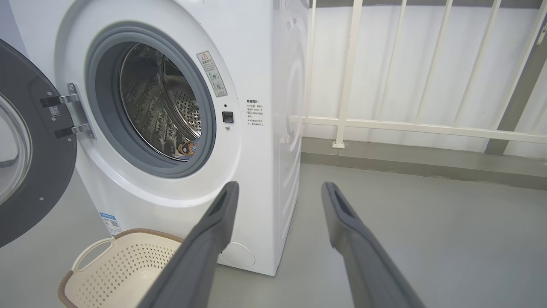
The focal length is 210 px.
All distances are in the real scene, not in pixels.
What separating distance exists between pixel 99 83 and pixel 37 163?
20.6cm

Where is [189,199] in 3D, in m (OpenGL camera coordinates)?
(-0.200, -0.113, -0.508)

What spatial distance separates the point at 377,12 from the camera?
87.2 cm

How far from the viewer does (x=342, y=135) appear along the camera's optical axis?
1074 mm

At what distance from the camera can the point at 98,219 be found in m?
0.760

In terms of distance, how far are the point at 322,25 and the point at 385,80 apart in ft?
1.244

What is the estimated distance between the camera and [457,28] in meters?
0.834

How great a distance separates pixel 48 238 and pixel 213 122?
2.599 ft

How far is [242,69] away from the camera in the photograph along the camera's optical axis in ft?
1.074

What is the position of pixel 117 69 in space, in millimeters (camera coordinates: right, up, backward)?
(-346, 185, -459)

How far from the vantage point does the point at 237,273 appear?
21.88 inches

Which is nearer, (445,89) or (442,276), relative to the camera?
(442,276)

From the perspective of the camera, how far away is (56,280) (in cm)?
53.9

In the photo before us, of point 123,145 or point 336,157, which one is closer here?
point 123,145

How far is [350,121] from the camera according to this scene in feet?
3.376

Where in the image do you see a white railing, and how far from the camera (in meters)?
[427, 128], 0.987 meters

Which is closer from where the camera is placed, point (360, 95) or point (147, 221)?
point (147, 221)

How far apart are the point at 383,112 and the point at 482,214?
558 millimetres
